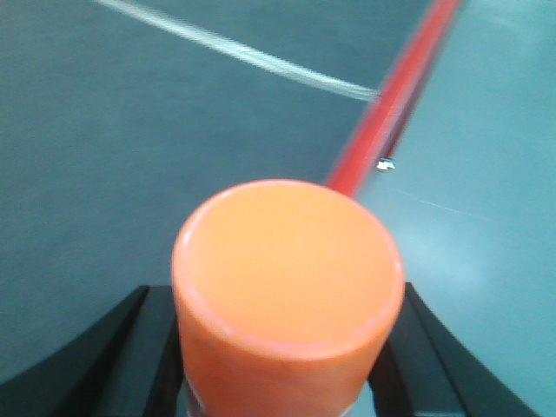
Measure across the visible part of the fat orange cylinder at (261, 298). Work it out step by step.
Physical size ~ 4.5 cm
Edge pixels: (175, 298), (402, 298)
Size in pixels = 402 - 175 = 227 px
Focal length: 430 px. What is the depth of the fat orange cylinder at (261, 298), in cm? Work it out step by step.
Depth = focal length * physical size / size in pixels = 430 * 4.5 / 227 = 8.5 cm
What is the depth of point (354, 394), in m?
0.092
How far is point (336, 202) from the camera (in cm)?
10.4
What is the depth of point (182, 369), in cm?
9.8
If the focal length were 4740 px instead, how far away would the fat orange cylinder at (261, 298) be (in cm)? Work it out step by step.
Depth = focal length * physical size / size in pixels = 4740 * 4.5 / 227 = 94.0 cm
